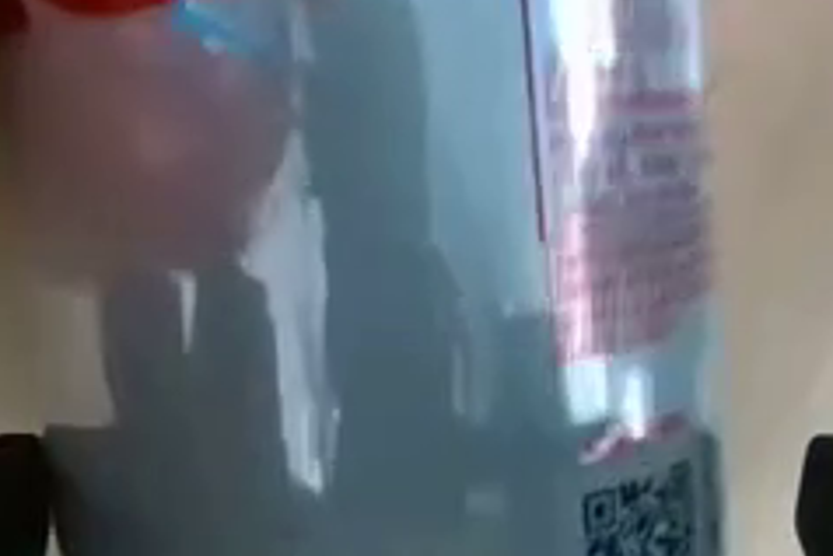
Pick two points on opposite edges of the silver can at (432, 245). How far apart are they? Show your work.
Physical size ~ 5.2 cm
Edges: (73, 268), (708, 228)
Size in pixels = sqrt((708 - 73)**2 + (268 - 228)**2) = 636 px
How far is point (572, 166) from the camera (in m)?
0.09
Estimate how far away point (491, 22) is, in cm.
8.1
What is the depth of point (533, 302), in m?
0.08
